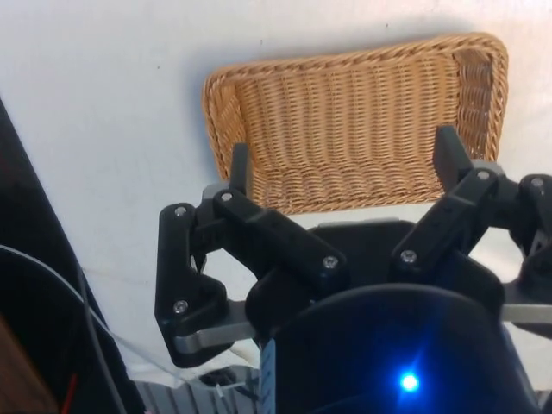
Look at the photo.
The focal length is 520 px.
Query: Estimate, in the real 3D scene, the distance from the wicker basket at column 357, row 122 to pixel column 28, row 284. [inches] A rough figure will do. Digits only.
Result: 27
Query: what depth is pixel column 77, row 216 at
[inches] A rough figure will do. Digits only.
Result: 28
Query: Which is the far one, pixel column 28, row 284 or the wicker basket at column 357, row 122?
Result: pixel column 28, row 284
